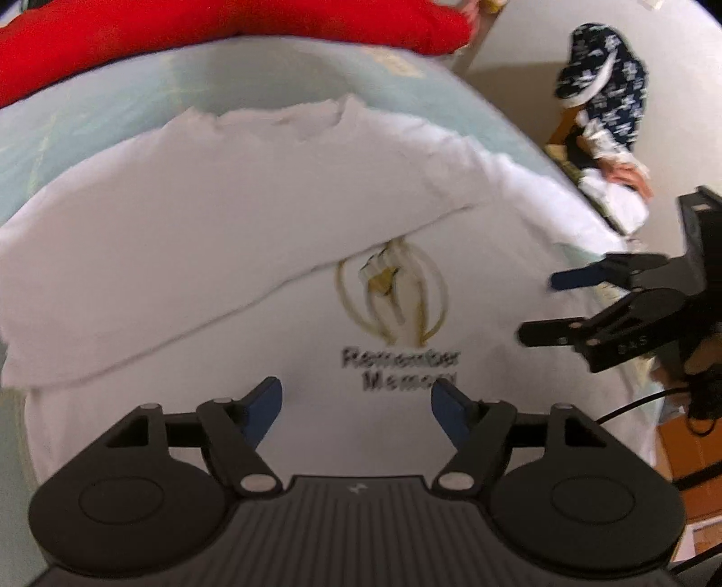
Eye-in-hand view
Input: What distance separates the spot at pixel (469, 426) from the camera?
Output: around 102 mm
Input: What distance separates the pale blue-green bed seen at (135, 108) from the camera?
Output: around 247 mm
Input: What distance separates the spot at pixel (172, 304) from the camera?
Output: around 161 mm
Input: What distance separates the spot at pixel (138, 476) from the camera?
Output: around 54 mm
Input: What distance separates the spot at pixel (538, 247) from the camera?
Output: around 308 mm
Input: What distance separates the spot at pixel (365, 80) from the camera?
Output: around 406 mm
